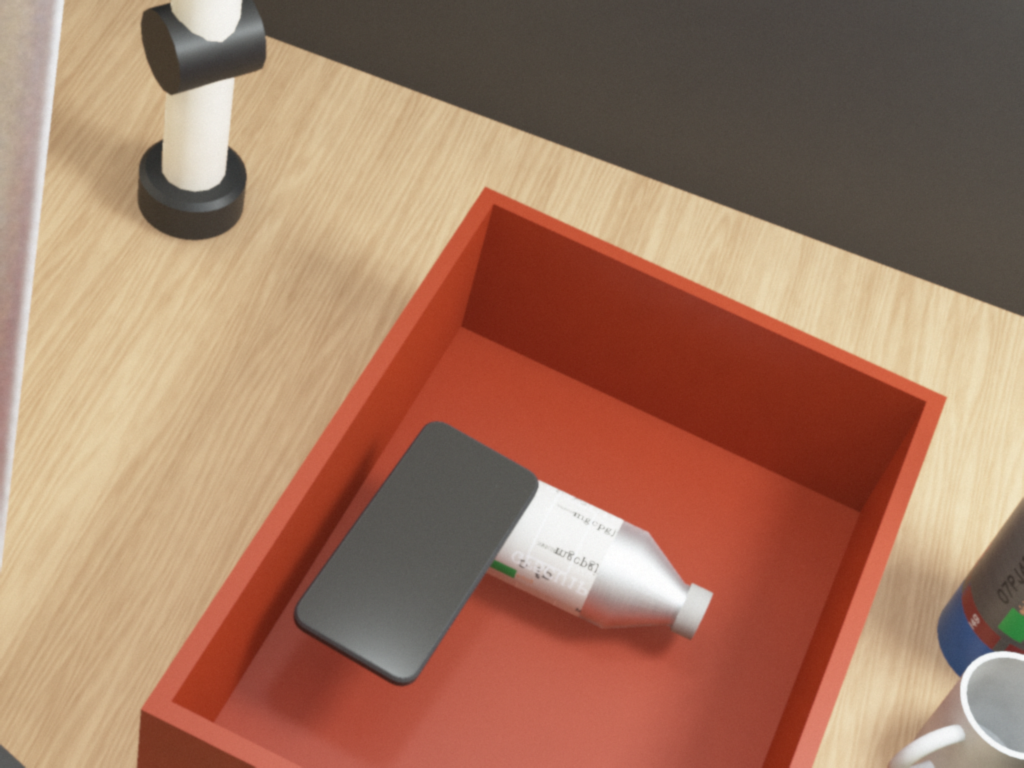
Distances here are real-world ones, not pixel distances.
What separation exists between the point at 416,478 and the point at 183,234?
0.269 m

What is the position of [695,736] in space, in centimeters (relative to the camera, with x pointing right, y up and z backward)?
(10.4, -19.9, -105.6)

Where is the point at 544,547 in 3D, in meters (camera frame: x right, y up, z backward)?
(0.018, -0.092, -1.050)

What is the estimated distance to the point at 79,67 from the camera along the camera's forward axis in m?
1.288

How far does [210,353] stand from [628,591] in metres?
0.308

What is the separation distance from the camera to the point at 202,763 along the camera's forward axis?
35.00 inches

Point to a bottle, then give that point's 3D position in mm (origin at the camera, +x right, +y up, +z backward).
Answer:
[596, 567], at (47, -103, -1046)

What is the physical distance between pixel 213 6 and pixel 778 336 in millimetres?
379

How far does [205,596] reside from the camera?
1.055 metres

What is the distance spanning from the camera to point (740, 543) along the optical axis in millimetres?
1144

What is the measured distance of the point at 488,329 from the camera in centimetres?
119.8

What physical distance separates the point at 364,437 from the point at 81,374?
0.646 ft

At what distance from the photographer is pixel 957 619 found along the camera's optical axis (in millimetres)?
1107

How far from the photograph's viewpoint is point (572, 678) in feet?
3.491

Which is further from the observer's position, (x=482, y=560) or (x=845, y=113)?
(x=845, y=113)

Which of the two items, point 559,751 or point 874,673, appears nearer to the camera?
point 559,751

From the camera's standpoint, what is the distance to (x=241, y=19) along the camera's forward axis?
110.3 cm
